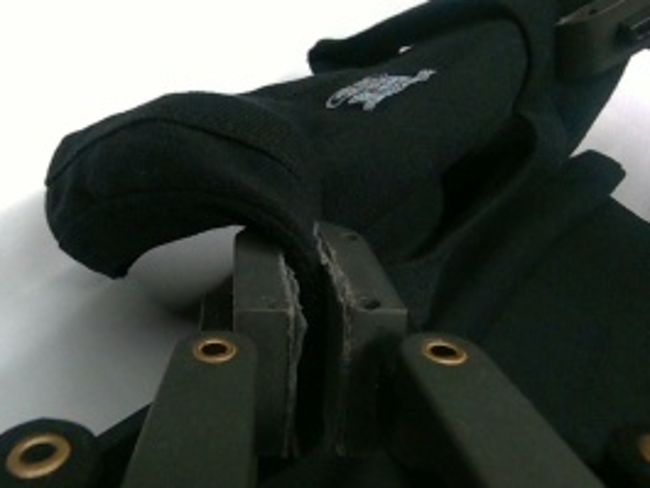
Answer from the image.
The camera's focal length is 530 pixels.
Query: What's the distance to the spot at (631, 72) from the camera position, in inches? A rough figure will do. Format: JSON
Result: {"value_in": 18}
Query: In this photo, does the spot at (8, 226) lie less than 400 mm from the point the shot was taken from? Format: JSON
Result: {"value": true}
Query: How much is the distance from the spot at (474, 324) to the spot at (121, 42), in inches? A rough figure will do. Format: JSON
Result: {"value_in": 8}
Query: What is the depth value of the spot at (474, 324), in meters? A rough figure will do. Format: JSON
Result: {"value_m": 0.23}
